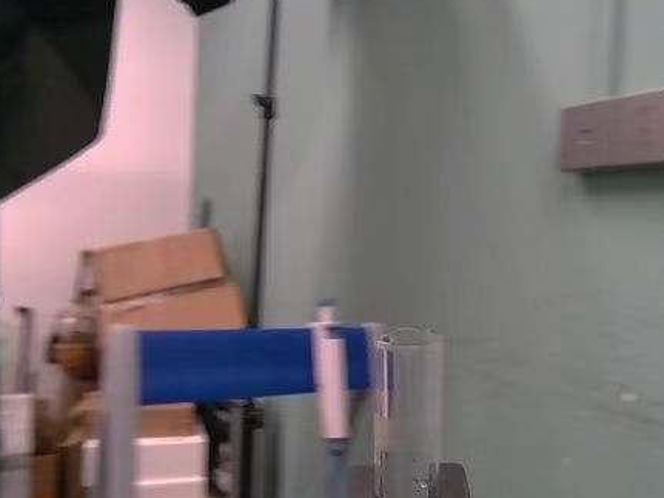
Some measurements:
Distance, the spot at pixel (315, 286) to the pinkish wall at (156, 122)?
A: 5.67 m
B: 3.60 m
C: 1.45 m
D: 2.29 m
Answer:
C
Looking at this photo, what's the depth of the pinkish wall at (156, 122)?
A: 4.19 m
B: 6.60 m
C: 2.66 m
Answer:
C
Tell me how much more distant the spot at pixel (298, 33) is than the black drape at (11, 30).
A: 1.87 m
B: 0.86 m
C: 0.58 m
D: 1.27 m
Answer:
C
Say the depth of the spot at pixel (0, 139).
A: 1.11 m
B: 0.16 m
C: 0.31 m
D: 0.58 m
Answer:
A
